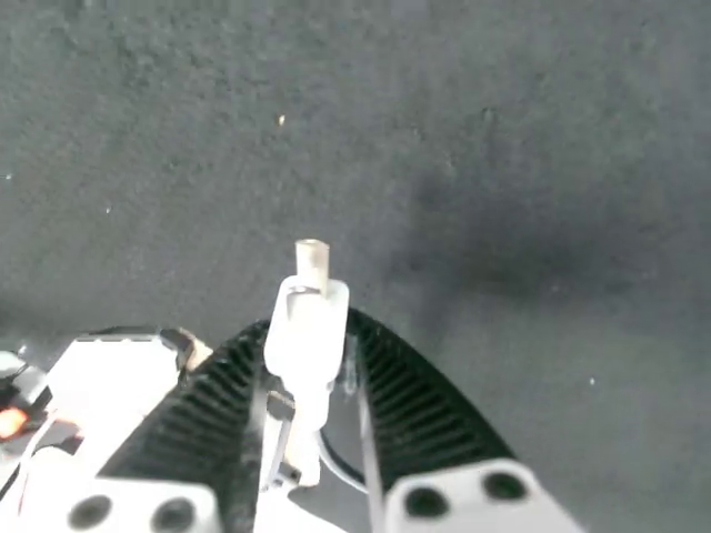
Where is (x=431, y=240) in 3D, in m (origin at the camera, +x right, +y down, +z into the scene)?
(0.024, -0.006, 0.147)

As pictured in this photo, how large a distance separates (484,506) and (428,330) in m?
0.10

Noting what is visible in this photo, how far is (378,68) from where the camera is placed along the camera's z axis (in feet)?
0.39

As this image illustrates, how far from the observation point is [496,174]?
0.425ft

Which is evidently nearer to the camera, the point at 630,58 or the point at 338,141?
the point at 630,58

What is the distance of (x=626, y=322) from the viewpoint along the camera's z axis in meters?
0.15

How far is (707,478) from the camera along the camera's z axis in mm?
177

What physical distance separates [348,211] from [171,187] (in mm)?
56

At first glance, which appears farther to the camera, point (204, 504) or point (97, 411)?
point (97, 411)

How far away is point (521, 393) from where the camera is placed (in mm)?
176

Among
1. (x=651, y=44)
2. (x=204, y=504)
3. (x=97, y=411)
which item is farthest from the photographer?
(x=97, y=411)

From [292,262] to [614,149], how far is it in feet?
0.32

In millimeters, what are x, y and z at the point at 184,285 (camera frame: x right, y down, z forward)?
(-60, 10, 185)

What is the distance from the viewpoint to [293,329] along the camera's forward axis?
0.12 meters

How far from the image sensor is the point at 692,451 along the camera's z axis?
0.17 metres

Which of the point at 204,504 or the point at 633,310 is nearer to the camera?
the point at 204,504

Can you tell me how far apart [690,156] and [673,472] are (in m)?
0.12

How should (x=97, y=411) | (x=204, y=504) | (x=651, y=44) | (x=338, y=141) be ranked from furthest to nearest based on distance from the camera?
(x=97, y=411) → (x=338, y=141) → (x=651, y=44) → (x=204, y=504)

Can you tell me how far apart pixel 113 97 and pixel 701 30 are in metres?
0.14

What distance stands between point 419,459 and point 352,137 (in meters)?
0.08

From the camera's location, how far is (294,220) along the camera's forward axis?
0.15 m

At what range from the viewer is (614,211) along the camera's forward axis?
12.7 cm

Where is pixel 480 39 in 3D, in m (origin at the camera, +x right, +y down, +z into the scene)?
(0.028, -0.048, 0.110)
